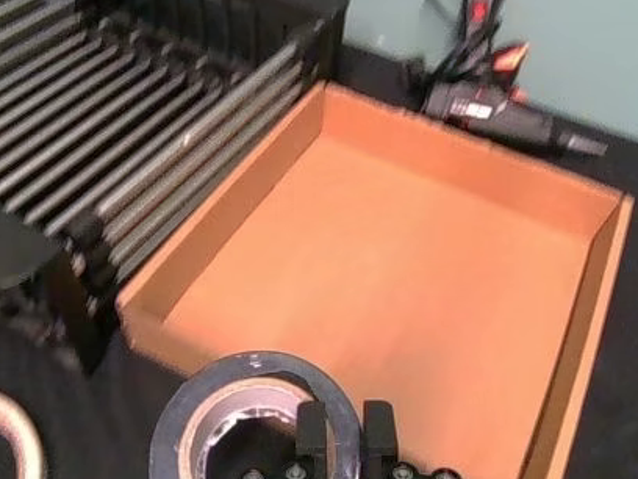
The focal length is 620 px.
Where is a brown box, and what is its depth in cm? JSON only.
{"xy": [429, 262], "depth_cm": 35.5}
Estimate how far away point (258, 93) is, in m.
0.348
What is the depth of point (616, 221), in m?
0.334
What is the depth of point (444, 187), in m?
0.397
